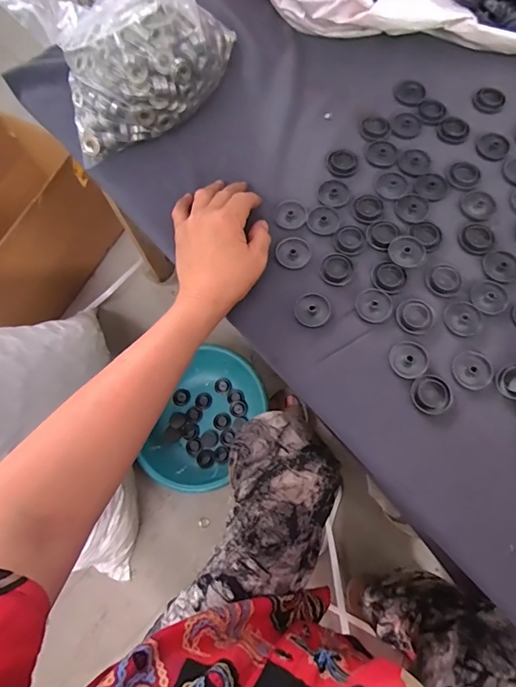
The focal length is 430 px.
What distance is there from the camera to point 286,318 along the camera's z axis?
0.402 meters

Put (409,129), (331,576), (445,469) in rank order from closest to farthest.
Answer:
(445,469) < (409,129) < (331,576)

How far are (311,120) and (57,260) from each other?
0.636 meters

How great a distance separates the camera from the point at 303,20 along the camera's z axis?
1.597 ft

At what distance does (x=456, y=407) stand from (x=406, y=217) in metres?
0.194

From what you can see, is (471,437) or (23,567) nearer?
(23,567)

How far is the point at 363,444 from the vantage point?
36.5cm

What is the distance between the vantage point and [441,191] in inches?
17.29

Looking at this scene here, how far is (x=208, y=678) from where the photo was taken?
257 millimetres

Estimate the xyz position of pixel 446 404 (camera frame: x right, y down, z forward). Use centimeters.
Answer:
(16.2, 5.2, 36.7)

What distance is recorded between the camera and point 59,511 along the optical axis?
26.9 centimetres

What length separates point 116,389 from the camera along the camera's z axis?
31.3 cm

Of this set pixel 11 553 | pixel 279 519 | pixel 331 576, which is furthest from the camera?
pixel 331 576

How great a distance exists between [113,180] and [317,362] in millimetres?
304

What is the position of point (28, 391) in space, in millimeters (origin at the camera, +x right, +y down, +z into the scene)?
(-323, 68, 600)

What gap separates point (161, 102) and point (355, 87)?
0.221 metres

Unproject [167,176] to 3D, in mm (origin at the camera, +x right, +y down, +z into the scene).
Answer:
(-100, -184, 471)

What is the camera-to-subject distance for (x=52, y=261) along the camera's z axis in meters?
0.877

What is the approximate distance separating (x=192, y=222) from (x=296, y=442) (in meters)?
0.236

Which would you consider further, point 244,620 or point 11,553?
point 244,620

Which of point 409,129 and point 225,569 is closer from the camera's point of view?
point 225,569

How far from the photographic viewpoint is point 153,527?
31.36 inches

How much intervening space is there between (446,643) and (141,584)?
0.541 metres
